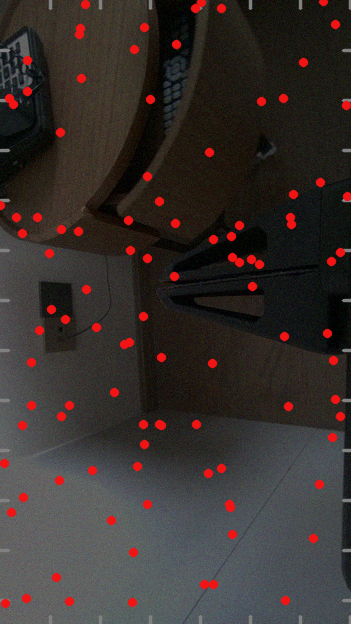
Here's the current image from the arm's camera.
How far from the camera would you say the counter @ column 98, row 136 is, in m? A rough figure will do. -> The camera is 0.39 m from the counter @ column 98, row 136.
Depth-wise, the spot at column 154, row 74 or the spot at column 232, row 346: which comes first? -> Going with the spot at column 154, row 74.
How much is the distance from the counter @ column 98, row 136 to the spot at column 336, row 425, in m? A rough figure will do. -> Close to 0.74 m.
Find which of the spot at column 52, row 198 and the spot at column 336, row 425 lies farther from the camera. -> The spot at column 336, row 425 lies farther out.
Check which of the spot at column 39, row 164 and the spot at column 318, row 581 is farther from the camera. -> Looks like the spot at column 39, row 164.
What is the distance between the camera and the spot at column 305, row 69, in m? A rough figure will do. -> Approximately 0.78 m.
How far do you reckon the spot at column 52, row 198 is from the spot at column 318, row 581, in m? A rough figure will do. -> Around 0.55 m.
